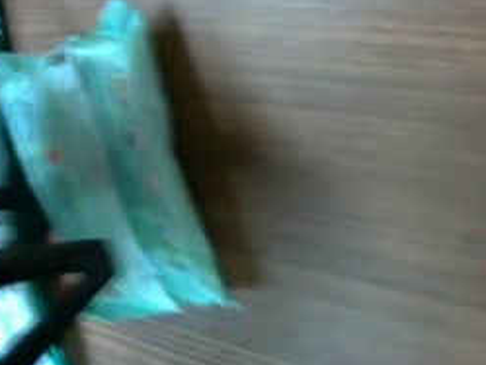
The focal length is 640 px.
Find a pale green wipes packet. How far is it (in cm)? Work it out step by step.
Pixel: (82, 100)
Endpoints: (65, 44), (148, 314)
Apparent size = sqrt((148 - 65)**2 + (314 - 44)**2) = 282 px
Real size ~ 11.8 cm
Depth = focal length * real size / apparent size = 640 * 11.8 / 282 = 26.8 cm
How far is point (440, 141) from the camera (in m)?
0.211
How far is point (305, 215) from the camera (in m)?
0.247
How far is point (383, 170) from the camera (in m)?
0.225
